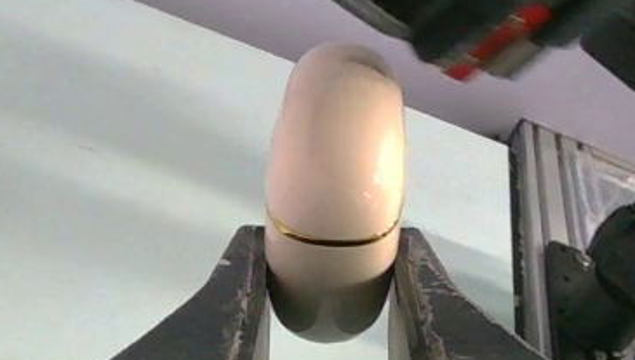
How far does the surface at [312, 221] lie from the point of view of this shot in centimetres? 12 cm.
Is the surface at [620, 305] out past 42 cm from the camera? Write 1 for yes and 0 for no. 1
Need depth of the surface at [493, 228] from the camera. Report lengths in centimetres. 72 cm.
